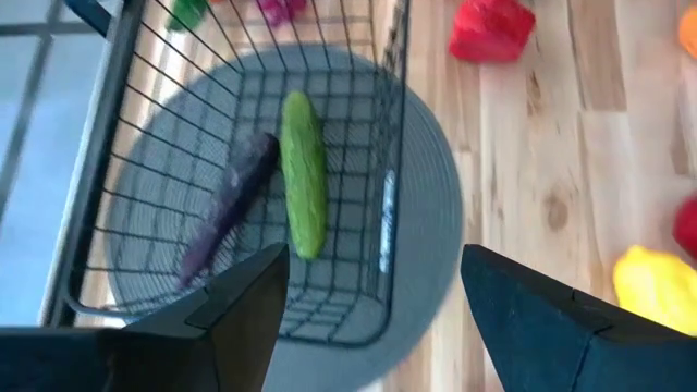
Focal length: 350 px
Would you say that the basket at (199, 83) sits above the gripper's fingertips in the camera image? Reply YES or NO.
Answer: YES
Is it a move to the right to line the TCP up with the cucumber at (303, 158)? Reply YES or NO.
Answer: NO
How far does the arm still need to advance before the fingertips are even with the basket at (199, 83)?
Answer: approximately 32.5 centimetres
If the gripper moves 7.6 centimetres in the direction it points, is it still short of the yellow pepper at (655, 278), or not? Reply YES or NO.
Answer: YES
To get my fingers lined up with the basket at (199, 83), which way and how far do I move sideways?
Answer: left 18.4 centimetres
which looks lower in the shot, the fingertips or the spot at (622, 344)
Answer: the spot at (622, 344)
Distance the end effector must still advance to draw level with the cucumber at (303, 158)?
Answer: approximately 21.6 centimetres
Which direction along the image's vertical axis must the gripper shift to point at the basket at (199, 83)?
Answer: up
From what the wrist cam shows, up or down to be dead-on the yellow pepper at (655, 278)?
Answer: down
